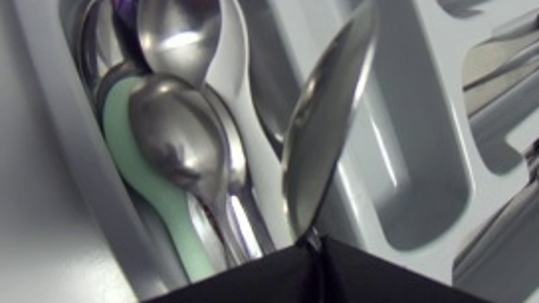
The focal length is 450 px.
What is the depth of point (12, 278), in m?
0.113
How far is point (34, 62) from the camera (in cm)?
9.6
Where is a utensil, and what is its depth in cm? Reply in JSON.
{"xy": [179, 4], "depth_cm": 12.5}
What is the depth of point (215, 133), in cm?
13.7
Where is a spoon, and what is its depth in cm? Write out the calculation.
Position in the image: (179, 133)
Endpoints: (176, 185), (227, 141)
Span in the image = sqrt((227 - 176)^2 + (185 - 141)^2) = 67 px
Physical span ≈ 2.1 cm
Depth = focal length * physical span / span in the image = 450 * 2.1 / 67 = 14.1 cm
